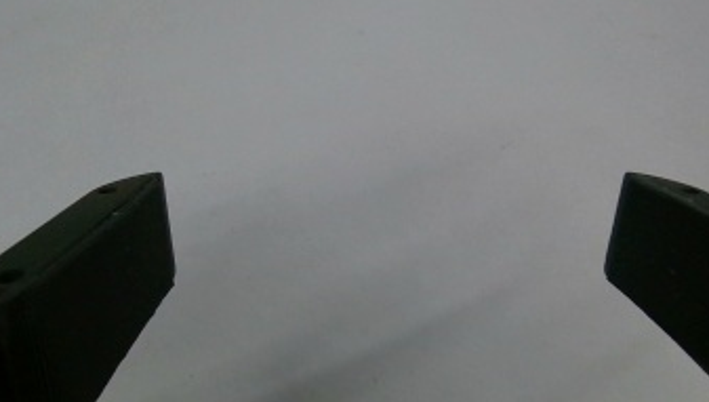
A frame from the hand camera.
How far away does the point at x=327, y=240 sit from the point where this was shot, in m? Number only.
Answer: 0.154
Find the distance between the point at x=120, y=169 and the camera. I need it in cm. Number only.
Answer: 16.0
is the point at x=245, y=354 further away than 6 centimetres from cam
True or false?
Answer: True
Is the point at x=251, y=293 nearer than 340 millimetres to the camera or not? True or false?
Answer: True
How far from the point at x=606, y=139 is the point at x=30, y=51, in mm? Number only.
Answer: 235
